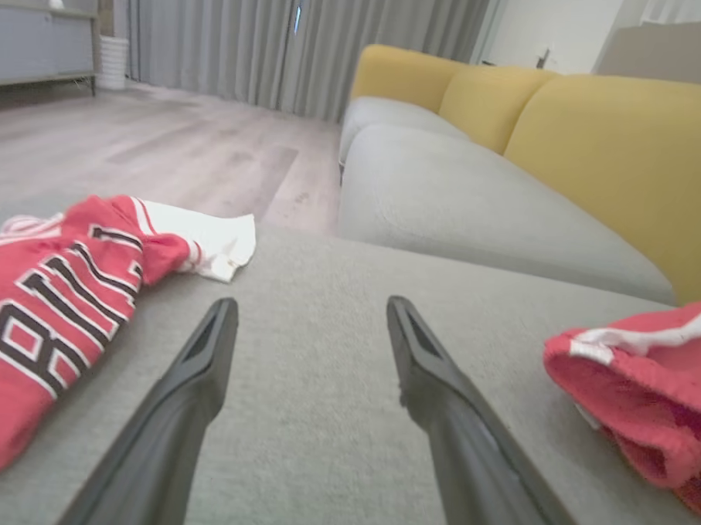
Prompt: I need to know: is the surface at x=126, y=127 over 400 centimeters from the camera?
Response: no

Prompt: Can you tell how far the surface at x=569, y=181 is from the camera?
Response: 114.1 centimeters

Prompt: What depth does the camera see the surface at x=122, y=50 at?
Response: 260.4 centimeters

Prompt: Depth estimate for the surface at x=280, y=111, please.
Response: 347.4 centimeters

